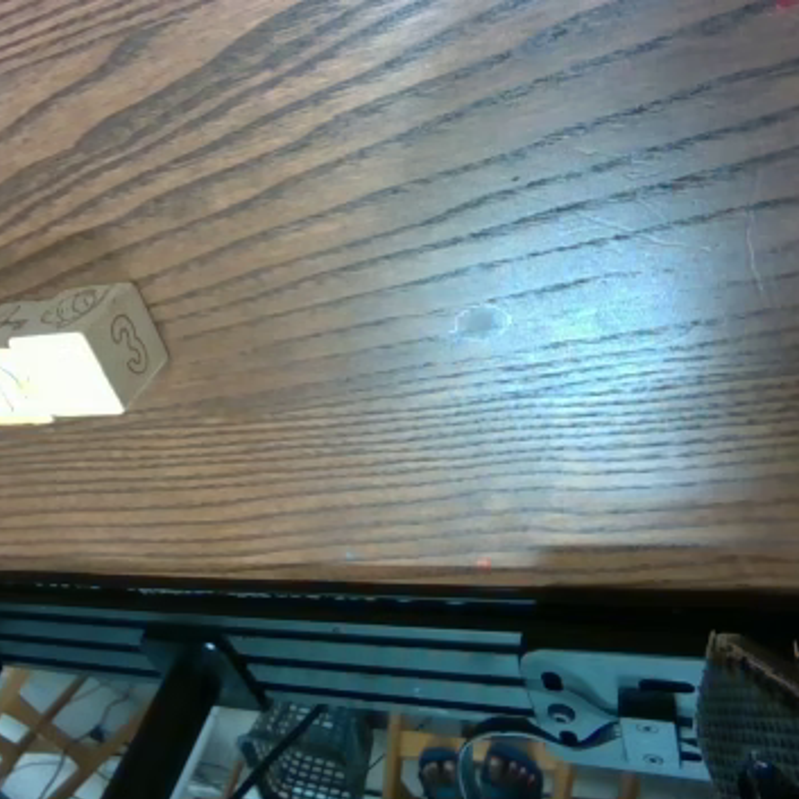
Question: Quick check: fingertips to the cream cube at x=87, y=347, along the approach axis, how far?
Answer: approximately 12.6 cm

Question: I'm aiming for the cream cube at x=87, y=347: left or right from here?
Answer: left

